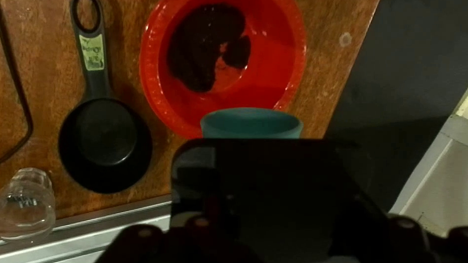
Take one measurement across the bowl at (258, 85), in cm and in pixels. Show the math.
Physical size: about 14.6 cm
Edge pixels: (139, 61), (305, 61)
Size in pixels = 305 - 139 = 166 px
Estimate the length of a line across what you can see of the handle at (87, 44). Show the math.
Physical size: about 2.1 cm
Edge pixels: (77, 46), (105, 42)
Size in pixels = sqrt((105 - 77)^2 + (46 - 42)^2) = 28 px
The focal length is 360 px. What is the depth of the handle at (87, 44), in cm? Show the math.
Distance from the camera = focal length * physical size / size in pixels = 360 * 2.1 / 28 = 27.0 cm
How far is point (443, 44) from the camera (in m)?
1.400
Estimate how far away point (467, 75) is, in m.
1.508
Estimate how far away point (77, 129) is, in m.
0.335
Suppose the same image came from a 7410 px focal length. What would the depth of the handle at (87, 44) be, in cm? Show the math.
Distance from the camera = focal length * physical size / size in pixels = 7410 * 2.1 / 28 = 555.8 cm
